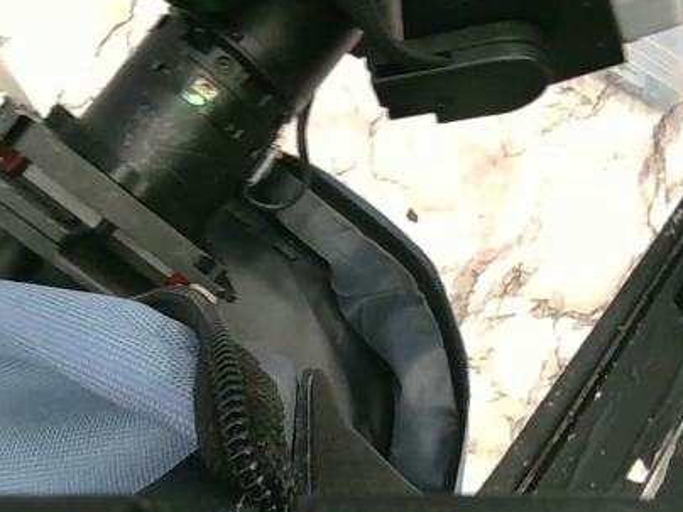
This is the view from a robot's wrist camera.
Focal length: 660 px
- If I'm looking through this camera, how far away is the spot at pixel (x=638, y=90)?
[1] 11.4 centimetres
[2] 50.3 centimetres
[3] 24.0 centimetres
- 2
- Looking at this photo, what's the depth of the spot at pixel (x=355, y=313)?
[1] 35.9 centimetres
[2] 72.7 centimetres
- 1
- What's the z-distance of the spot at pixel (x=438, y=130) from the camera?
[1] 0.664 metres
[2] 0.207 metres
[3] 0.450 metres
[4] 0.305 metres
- 3
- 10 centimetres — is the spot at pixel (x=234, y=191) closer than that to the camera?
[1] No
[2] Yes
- 1
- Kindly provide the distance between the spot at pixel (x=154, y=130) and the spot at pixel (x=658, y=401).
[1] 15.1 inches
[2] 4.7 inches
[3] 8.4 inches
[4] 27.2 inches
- 1
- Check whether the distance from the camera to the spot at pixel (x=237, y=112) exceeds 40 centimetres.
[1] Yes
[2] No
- 2
